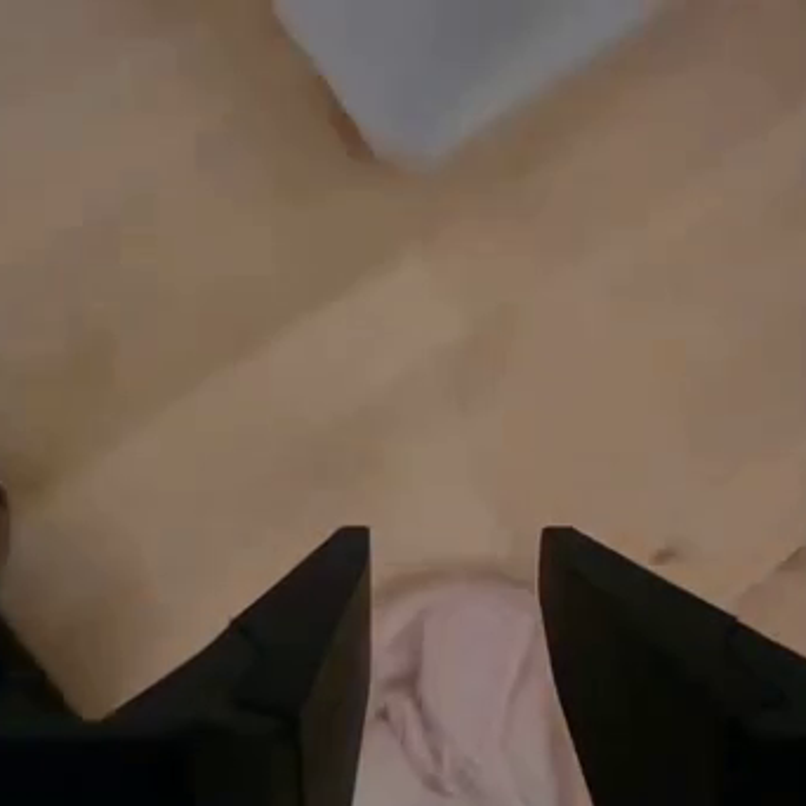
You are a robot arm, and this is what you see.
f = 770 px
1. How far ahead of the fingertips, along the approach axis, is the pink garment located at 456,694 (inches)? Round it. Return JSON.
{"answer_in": 7}
